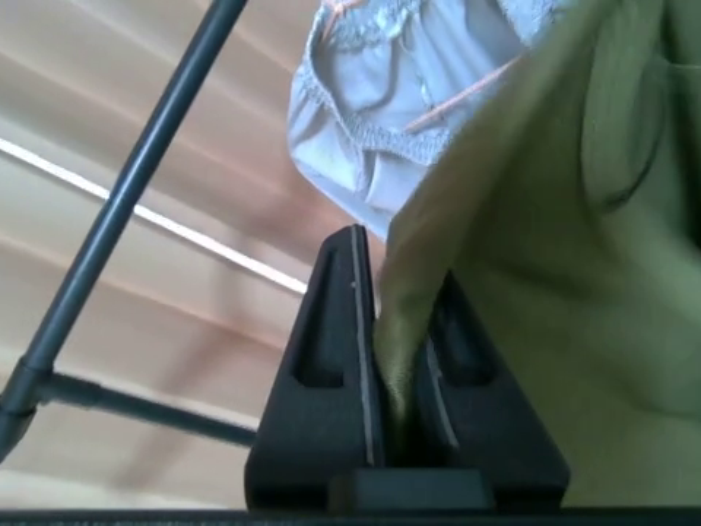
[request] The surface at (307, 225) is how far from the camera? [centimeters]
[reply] 78.4 centimetres
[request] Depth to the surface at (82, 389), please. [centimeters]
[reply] 42.6 centimetres
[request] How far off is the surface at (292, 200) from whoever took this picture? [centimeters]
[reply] 76.6 centimetres
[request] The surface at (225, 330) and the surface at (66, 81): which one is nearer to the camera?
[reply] the surface at (66, 81)
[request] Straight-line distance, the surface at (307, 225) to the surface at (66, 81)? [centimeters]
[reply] 38.8 centimetres
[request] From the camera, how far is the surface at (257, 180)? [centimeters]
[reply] 73.6 centimetres
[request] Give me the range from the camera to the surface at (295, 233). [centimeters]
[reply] 77.5 centimetres
